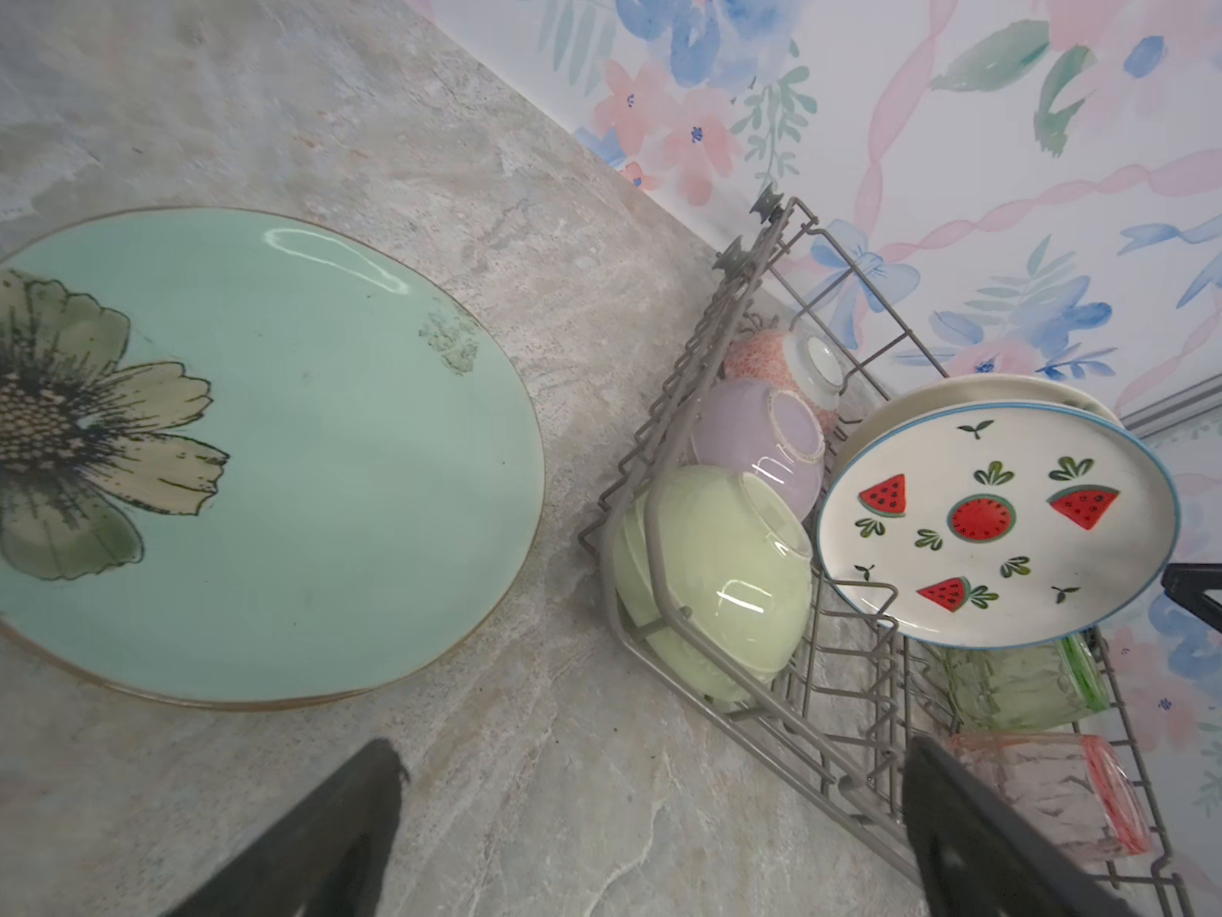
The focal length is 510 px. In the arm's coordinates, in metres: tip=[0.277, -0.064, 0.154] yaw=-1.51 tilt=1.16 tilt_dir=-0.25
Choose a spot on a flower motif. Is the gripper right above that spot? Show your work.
Flower motif: pixel (49, 425)
Spot straight below the gripper: (420, 810)
Offset right in the image ≈ -0.144 m
Offset up in the image ≈ 0.097 m
Image right, in the arm's axes = (cos(yaw), sin(yaw)) = (cos(-1.51), sin(-1.51)) = (0.061, -0.998)
Image up, in the arm's axes = (-sin(yaw), cos(yaw)) = (0.998, 0.061)
Move = offset right * image right + offset up * image up = -0.144 * (0.061, -0.998) + 0.097 * (0.998, 0.061) = (0.088, 0.150) m
Goal = tip + move = (0.277, -0.064) + (0.088, 0.150) = (0.365, 0.086) m
Length of the move = sqrt(0.088^2 + 0.150^2) = 0.174 m
Lined up (within 0.02 m)? 0.174 >= 0.02, so no
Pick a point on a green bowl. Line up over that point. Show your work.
Green bowl: pixel (736, 545)
Spot straight below the gripper: (420, 810)
Offset right in the image ≈ 0.086 m
Offset up in the image ≈ 0.089 m
Image right, in the arm's axes = (cos(yaw), sin(yaw)) = (cos(-1.51), sin(-1.51)) = (0.061, -0.998)
Image up, in the arm's axes = (-sin(yaw), cos(yaw)) = (0.998, 0.061)
Move = offset right * image right + offset up * image up = 0.086 * (0.061, -0.998) + 0.089 * (0.998, 0.061) = (0.094, -0.080) m
Goal = tip + move = (0.277, -0.064) + (0.094, -0.080) = (0.371, -0.144) m
Length of the move = sqrt(0.094^2 + (-0.080)^2) = 0.123 m
Already lined up (within 0.02 m)? 0.123 >= 0.02, so no
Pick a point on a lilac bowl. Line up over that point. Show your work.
Lilac bowl: pixel (757, 431)
Spot straight below the gripper: (420, 810)
Offset right in the image ≈ 0.132 m
Offset up in the image ≈ 0.180 m
Image right, in the arm's axes = (cos(yaw), sin(yaw)) = (cos(-1.51), sin(-1.51)) = (0.061, -0.998)
Image up, in the arm's axes = (-sin(yaw), cos(yaw)) = (0.998, 0.061)
Move = offset right * image right + offset up * image up = 0.132 * (0.061, -0.998) + 0.180 * (0.998, 0.061) = (0.188, -0.121) m
Goal = tip + move = (0.277, -0.064) + (0.188, -0.121) = (0.465, -0.185) m
Length of the move = sqrt(0.188^2 + (-0.121)^2) = 0.224 m
Already lined up (within 0.02 m)? 0.224 >= 0.02, so no
